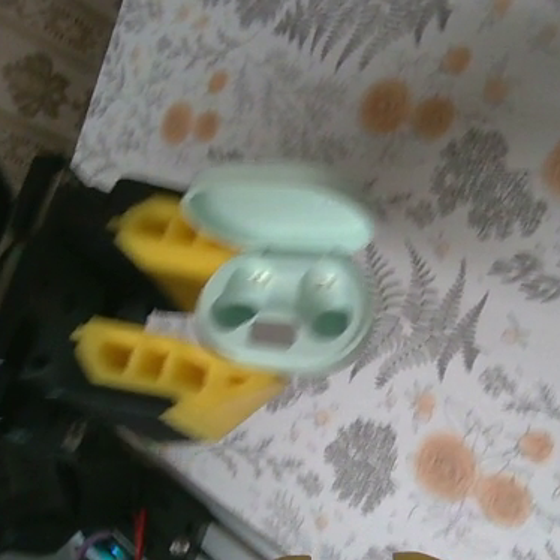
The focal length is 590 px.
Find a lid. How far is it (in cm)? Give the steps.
Location: (283, 205)
Endpoints: (183, 201), (368, 212)
Size in the image = √((368 − 183)² + (212 − 201)²) = 185 px
Actual size ≈ 5.6 cm
Depth = focal length × actual size ÷ size in the image = 590 × 5.6 ÷ 185 = 17.9 cm
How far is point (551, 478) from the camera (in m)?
0.331
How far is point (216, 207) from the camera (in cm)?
17.8
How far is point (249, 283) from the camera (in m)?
0.193
